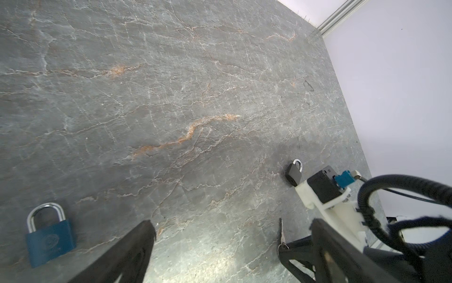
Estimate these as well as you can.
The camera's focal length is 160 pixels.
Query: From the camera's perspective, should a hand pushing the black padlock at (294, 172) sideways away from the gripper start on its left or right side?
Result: Left.
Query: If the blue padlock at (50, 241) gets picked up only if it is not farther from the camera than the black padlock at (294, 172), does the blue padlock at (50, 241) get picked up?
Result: Yes.
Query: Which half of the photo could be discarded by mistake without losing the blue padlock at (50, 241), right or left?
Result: Right.
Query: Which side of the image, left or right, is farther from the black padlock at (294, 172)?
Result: Left.
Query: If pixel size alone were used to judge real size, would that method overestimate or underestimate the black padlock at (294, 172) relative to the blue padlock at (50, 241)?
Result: Underestimate.
